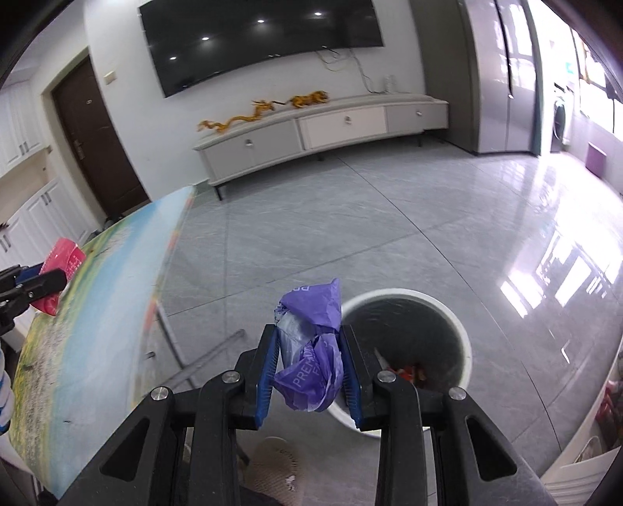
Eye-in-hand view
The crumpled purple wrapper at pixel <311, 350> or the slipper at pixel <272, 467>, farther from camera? The slipper is deeper.
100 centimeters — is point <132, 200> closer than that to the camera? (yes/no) no
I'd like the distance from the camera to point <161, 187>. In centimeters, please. It's roughly 154.4 centimeters from the lens.
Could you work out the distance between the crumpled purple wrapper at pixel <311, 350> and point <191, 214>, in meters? Estimated: 1.595 meters.
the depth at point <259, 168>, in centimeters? 140.1 centimeters from the camera.
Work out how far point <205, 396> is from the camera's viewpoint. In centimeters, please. The depth is 6.7 centimeters.
